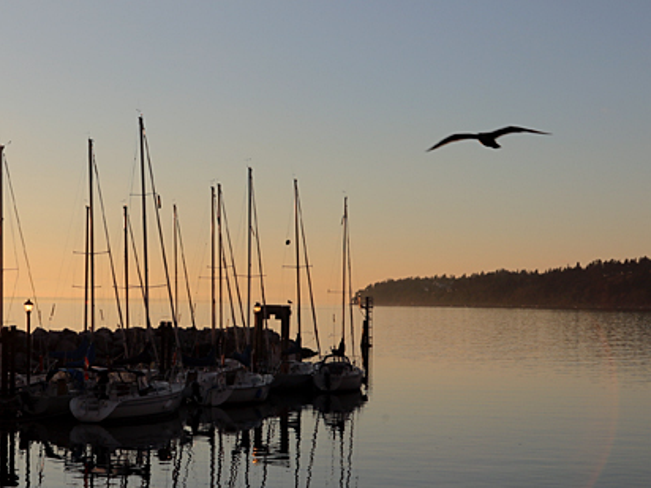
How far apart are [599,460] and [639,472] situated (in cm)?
316

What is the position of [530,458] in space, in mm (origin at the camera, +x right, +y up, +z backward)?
(7586, -8118, -41708)

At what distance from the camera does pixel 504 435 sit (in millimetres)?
49671

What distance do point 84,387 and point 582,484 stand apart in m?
27.3

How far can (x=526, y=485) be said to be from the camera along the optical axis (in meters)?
35.1

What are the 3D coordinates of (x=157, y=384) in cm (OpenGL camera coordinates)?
(-869, -729, -5504)

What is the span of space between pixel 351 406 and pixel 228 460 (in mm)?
25010

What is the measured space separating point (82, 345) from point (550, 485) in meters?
46.6

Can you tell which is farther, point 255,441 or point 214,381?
point 214,381

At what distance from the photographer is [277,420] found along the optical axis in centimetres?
5672

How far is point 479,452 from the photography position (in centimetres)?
4352

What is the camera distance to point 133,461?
1560 inches

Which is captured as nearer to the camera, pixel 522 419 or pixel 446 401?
pixel 522 419

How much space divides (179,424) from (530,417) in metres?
18.3

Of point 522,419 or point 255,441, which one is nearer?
point 255,441

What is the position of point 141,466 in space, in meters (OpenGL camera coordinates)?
(-6.67, -8.12, -38.46)

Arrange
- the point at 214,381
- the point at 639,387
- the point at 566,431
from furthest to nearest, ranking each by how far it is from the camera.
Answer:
the point at 639,387 > the point at 214,381 > the point at 566,431

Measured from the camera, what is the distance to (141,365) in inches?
2646

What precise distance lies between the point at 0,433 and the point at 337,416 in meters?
19.7

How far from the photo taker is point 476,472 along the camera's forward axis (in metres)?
37.8

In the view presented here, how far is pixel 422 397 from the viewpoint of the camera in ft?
233

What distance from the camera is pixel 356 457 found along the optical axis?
4239 centimetres

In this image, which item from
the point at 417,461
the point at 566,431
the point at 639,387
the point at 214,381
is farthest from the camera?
the point at 639,387
